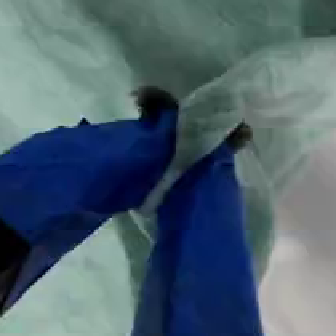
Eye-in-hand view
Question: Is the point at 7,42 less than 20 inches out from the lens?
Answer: yes

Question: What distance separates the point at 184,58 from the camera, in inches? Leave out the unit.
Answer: 9.9

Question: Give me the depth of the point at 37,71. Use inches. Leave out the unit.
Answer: 10.8

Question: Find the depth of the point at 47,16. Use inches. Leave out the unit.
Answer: 10.4

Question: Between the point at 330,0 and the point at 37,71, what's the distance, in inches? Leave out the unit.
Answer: 4.1

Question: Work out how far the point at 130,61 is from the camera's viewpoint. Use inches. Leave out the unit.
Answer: 10.2

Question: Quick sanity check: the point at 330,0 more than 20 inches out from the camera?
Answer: no

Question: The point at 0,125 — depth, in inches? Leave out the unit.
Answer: 11.4

